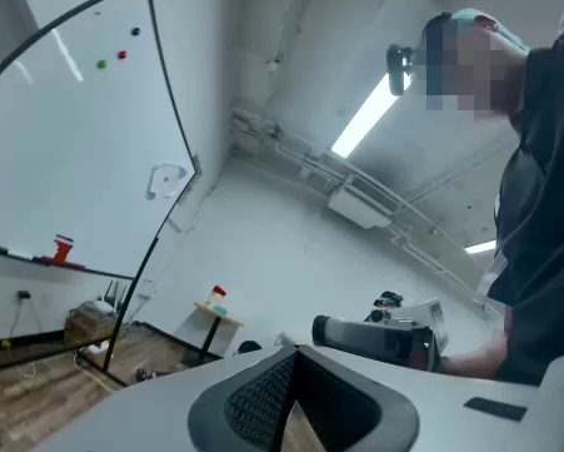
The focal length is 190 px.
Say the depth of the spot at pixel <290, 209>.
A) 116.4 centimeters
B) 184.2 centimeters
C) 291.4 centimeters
C
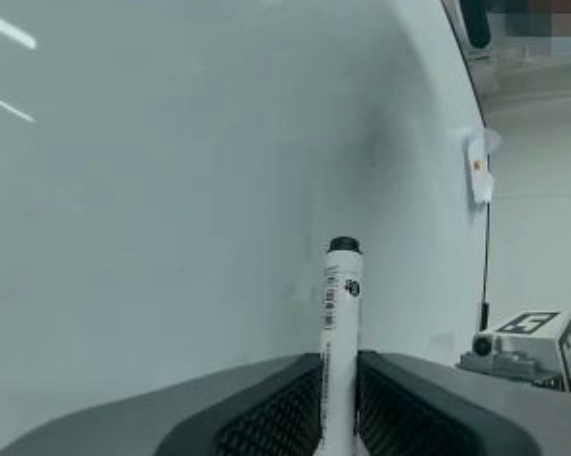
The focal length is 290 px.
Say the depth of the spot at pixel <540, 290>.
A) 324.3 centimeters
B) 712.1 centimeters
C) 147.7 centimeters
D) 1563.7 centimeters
C
